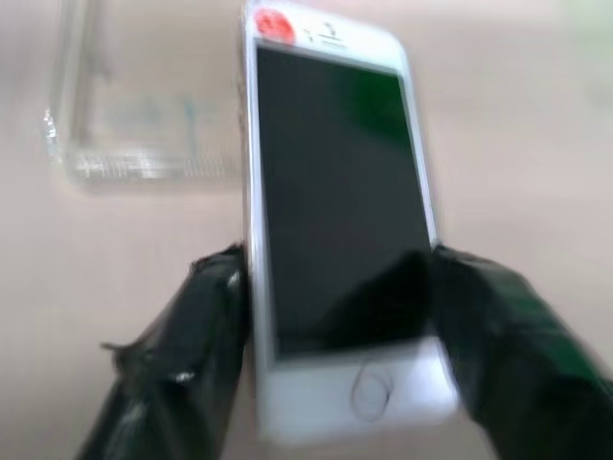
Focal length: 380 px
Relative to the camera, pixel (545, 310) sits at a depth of 64 mm.
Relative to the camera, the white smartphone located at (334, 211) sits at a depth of 97 mm.
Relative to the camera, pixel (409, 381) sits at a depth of 90 mm.
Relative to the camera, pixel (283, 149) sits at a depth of 99 mm.
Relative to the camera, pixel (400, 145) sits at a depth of 113 mm.
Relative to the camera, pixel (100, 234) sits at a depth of 100 mm.
